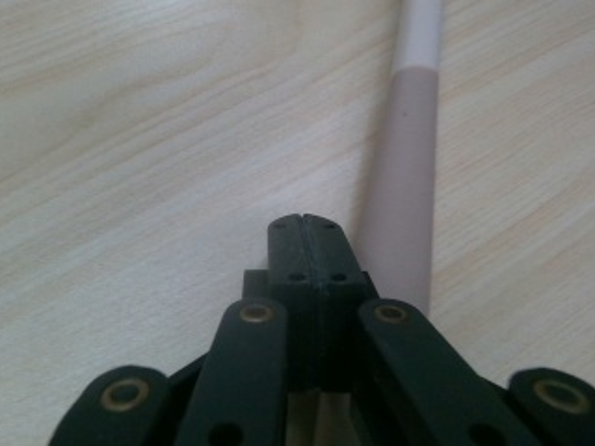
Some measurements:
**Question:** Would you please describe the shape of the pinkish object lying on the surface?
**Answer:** It is long, straight and slender, like a rod.

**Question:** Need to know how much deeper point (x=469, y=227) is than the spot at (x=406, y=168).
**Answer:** roughly 0.027 m

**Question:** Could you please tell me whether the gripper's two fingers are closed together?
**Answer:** Yes, the gripper's fingers are closed together.

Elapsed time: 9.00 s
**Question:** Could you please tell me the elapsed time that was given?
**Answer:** 9.00 s

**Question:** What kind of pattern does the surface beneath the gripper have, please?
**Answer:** A light wood grain

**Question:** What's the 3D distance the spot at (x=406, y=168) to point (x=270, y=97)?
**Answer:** roughly 0.058 m

